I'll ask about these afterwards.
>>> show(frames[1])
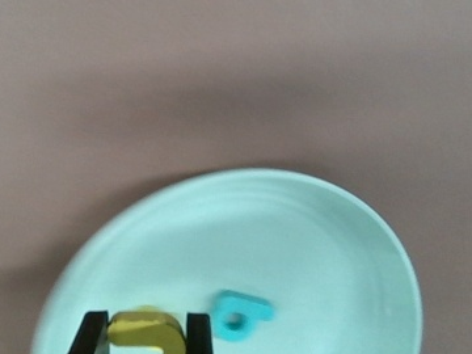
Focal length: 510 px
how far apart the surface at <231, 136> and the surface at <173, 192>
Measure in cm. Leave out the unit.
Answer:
4.6
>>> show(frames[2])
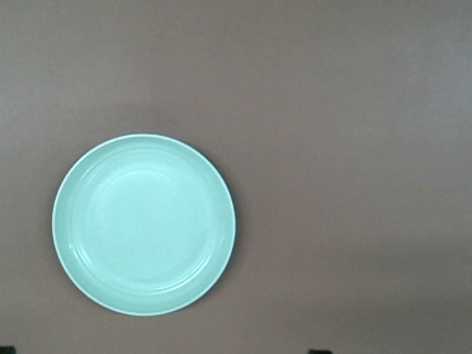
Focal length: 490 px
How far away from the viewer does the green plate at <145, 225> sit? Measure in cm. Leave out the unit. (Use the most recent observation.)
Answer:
54.5
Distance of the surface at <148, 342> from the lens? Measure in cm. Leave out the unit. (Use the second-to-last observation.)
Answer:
14.9
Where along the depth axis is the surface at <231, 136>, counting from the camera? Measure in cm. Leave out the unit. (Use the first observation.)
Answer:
25.5
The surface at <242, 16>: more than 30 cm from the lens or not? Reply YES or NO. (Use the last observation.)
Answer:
YES
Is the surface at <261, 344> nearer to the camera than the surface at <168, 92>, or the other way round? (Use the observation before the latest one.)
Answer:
surface at <168, 92>
